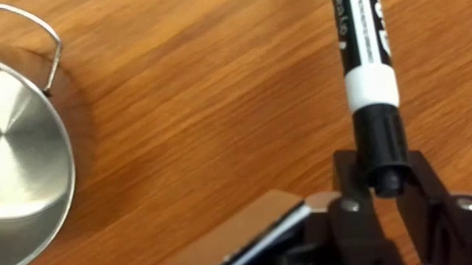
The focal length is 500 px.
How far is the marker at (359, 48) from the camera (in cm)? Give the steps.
Physical size ≈ 1.7 cm
Edges: (340, 52), (388, 44)
Size in pixels = sqrt((388 - 340)^2 + (52 - 44)^2) = 49 px
Depth = focal length * physical size / size in pixels = 500 * 1.7 / 49 = 17.3 cm
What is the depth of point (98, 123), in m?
0.26
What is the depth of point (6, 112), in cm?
25.2
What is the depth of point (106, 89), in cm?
26.0
